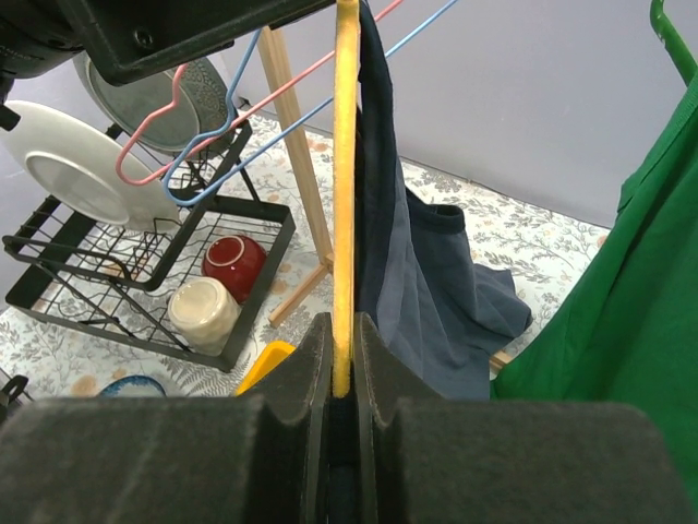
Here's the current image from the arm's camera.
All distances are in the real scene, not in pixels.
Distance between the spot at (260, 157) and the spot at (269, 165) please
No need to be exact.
0.04 m
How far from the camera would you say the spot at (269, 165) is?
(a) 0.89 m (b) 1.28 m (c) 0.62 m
(a)
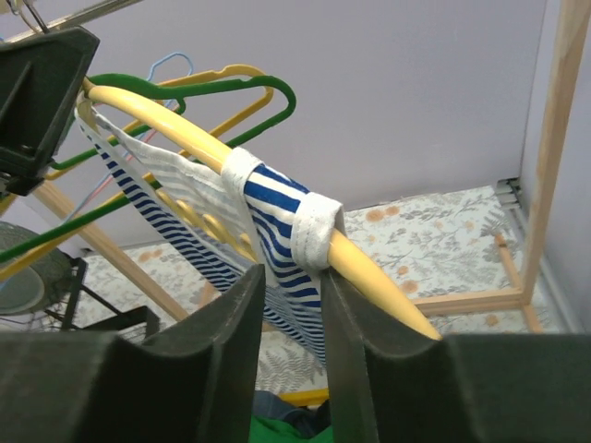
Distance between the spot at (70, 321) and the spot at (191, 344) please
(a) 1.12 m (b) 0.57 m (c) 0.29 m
(b)
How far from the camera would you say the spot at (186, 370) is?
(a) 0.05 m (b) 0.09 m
(a)
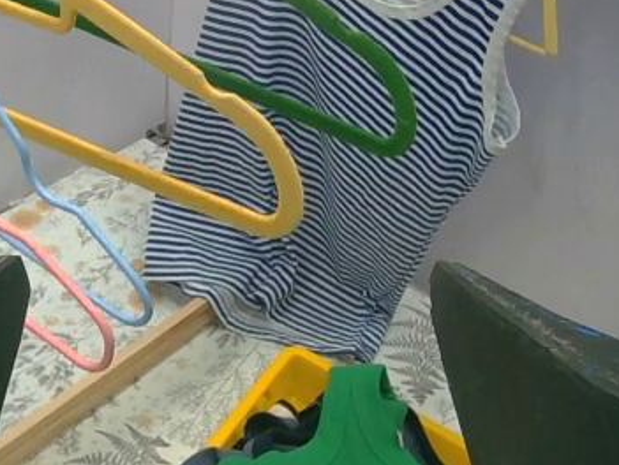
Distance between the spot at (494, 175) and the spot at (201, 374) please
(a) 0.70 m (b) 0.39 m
(b)
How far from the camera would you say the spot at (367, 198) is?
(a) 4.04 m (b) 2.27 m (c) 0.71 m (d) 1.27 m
(c)
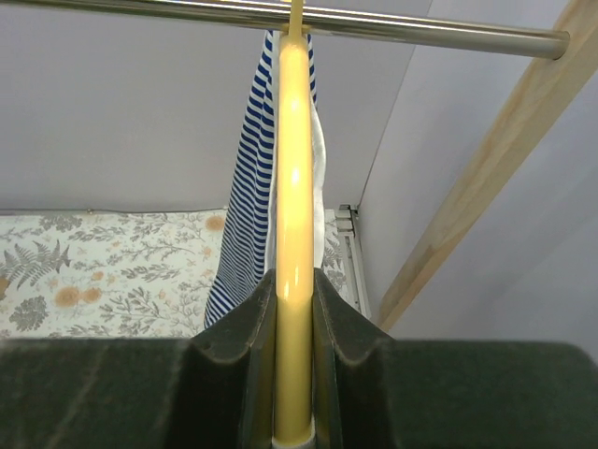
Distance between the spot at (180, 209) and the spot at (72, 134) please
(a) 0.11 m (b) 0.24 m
(b)
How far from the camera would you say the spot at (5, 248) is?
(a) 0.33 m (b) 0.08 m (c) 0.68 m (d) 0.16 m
(c)
